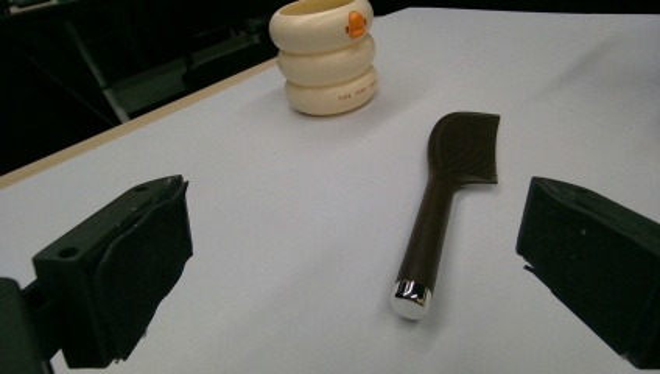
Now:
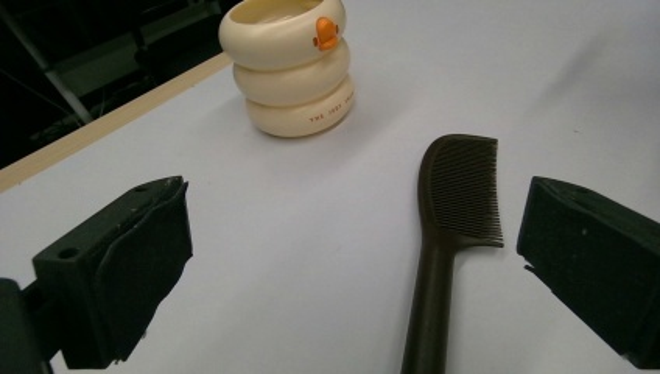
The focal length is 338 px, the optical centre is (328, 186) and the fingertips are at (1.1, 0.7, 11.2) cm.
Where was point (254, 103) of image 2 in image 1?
[293, 85]
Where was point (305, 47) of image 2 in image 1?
[339, 34]
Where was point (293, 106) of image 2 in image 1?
[325, 86]
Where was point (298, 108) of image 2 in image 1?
[329, 88]
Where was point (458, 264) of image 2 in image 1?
[457, 199]
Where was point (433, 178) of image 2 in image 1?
[441, 138]
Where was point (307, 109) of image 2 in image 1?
[337, 90]
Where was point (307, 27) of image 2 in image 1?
[341, 18]
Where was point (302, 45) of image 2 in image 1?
[336, 32]
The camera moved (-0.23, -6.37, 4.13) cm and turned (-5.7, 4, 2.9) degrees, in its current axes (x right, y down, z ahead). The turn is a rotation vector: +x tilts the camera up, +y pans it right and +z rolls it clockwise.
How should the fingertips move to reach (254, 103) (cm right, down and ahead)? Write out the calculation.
Same point in image 1: (293, 85)
Lens distortion: small
Corrected for the turn = (293, 85) rotated by (5.7, -4, -2.9) degrees = (261, 48)
Parallax in y = 48 - 103 = -55 px
Pixels from centre = 48 - 186 = -138 px
Depth = (focal length · move down - pixels from centre · move ahead) / parallax = (338 · (-6.37) - (-138) · 4.13) / (-55) = (-2153.06 - (-569.94)) / (-55) = -1583.12 / (-55) = 28.8 cm
Right of the camera = (x - centre x) · depth / focal length = (254 - 328) · 28.8 / 338 = -6.3 cm
Down from the camera = (y - centre y) · depth / focal length = (103 - 186) · 28.8 / 338 = -7.1 cm
Offset = (right, down, depth) - fingertips = (-6.3, -7.1, 28.8) - (1.1, 0.7, 11.2) = (-7.4, -7.8, 17.6) cm
Between the fingers? no
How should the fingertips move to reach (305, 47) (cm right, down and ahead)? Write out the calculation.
Same point in image 1: (339, 34)
Lens distortion: small
Corrected for the turn = (339, 34) rotated by (5.7, -4, -2.9) degrees = (306, -8)
Parallax in y = -8 - 47 = -55 px
Pixels from centre = -8 - 186 = -194 px
Depth = (focal length · move down - pixels from centre · move ahead) / parallax = (338 · (-6.37) - (-194) · 4.13) / (-55) = (-2153.06 - (-801.22)) / (-55) = -1351.84 / (-55) = 24.6 cm
Right of the camera = (x - centre x) · depth / focal length = (305 - 328) · 24.6 / 338 = -1.7 cm
Down from the camera = (y - centre y) · depth / focal length = (47 - 186) · 24.6 / 338 = -10.1 cm
Offset = (right, down, depth) - fingertips = (-1.7, -10.1, 24.6) - (1.1, 0.7, 11.2) = (-2.8, -10.8, 13.4) cm
Between the fingers? no
